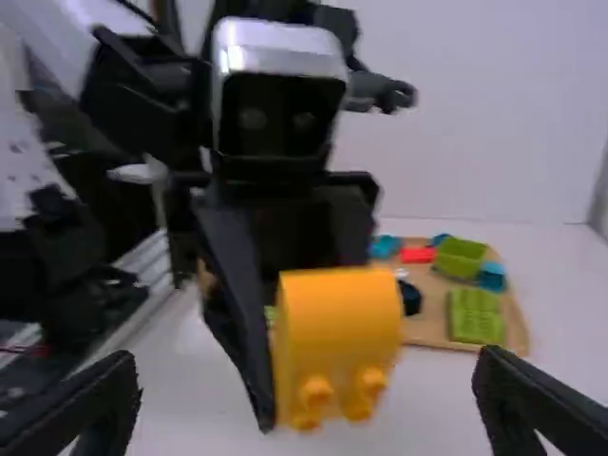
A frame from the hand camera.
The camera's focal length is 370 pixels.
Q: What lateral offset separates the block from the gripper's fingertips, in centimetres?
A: 0.8 centimeters right
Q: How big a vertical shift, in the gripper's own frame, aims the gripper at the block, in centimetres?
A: 1.0 centimeters up
